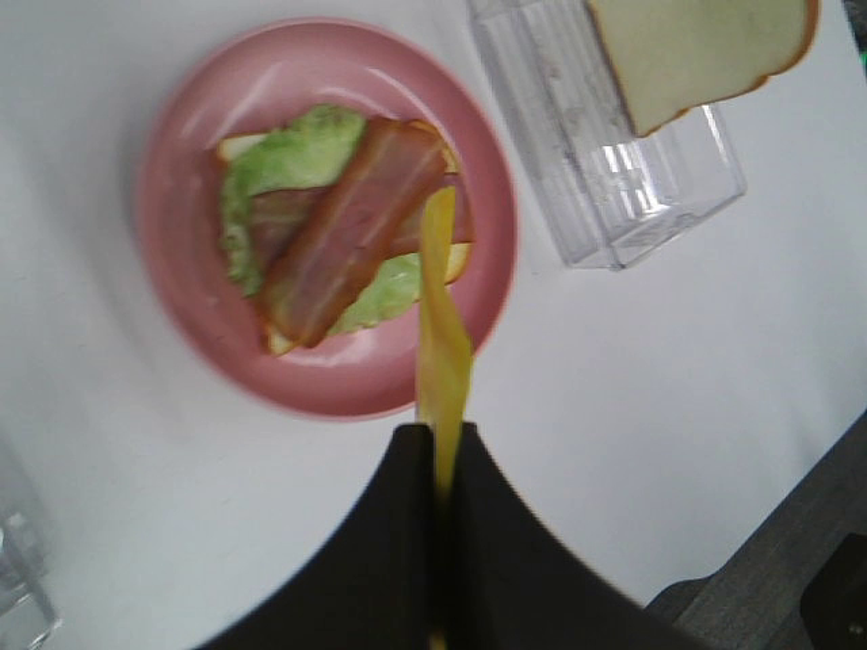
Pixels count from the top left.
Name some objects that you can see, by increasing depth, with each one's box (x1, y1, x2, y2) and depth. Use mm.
bread slice: [214, 121, 473, 356], 323 mm
bacon slice: [249, 173, 474, 271], 325 mm
green lettuce leaf: [221, 104, 366, 297], 338 mm
pink plate: [137, 19, 516, 417], 351 mm
green lettuce leaf: [329, 253, 421, 334], 353 mm
bacon slice: [257, 118, 446, 347], 355 mm
bread slice: [587, 0, 820, 137], 438 mm
clear plastic box: [467, 0, 745, 269], 467 mm

